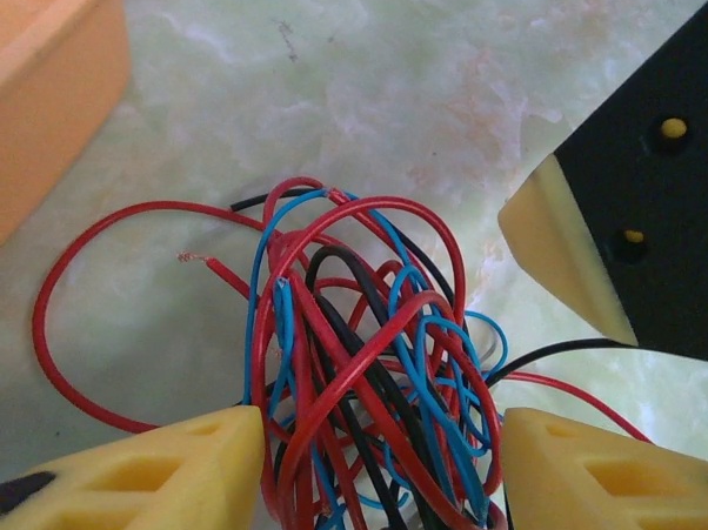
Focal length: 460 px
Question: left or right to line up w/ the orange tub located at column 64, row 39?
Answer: Left.

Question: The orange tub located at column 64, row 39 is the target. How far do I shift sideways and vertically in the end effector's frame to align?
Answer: Left 8.7 centimeters and up 6.4 centimeters.

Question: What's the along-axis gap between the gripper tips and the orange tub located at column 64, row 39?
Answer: 6.6 centimeters.

